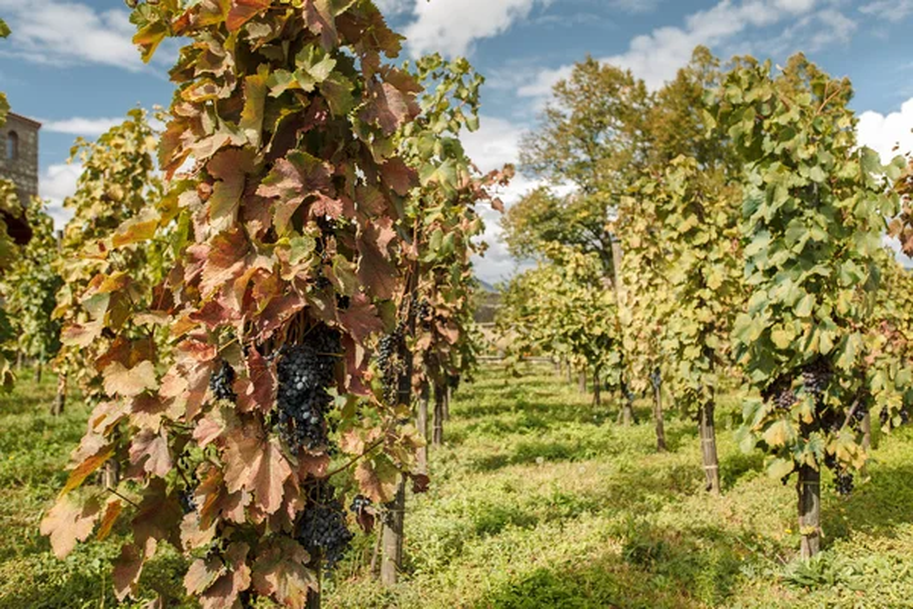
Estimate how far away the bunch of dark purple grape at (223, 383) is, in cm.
212.7
